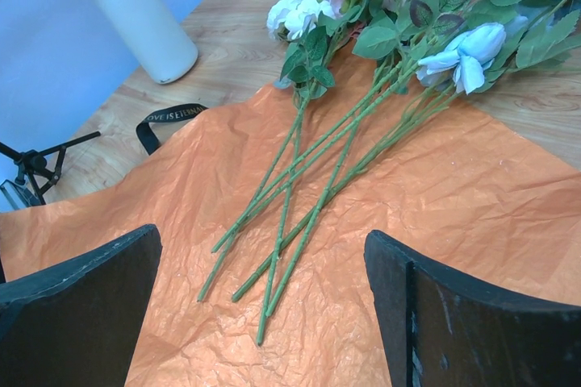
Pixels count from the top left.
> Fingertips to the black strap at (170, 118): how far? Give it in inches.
17.3 inches.
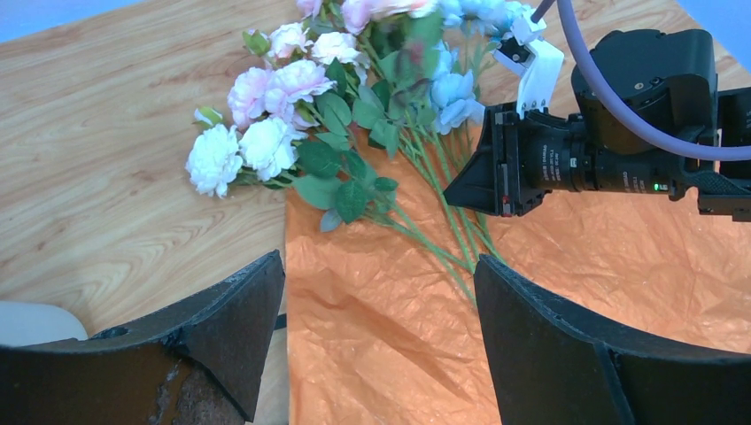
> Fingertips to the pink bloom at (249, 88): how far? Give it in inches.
12.9 inches.
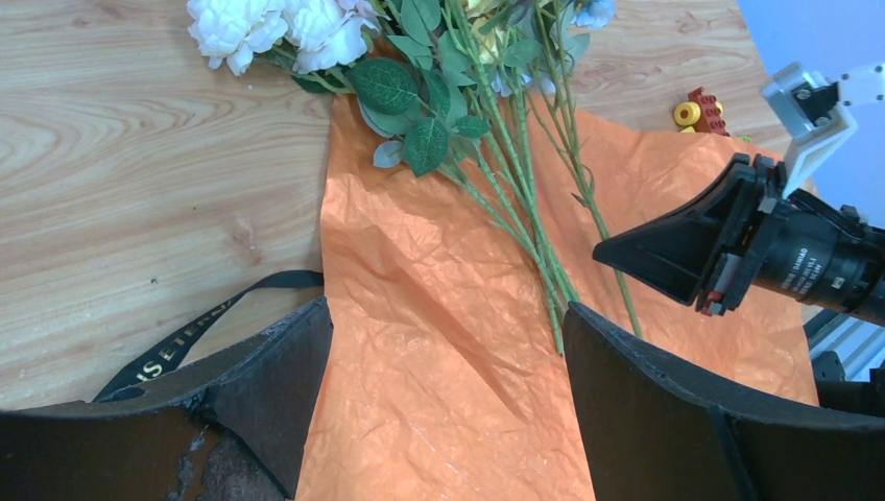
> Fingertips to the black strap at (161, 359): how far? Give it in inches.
7.9 inches.
